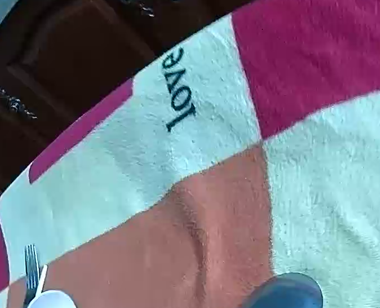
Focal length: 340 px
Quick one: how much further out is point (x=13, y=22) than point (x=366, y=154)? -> 48.5cm
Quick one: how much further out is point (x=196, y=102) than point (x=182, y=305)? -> 5.7cm
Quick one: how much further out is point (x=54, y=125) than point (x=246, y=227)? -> 66.8cm
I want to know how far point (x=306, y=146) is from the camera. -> 16.6cm
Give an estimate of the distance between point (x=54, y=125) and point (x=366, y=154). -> 81.7cm
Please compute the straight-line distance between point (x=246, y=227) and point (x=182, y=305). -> 5.2cm
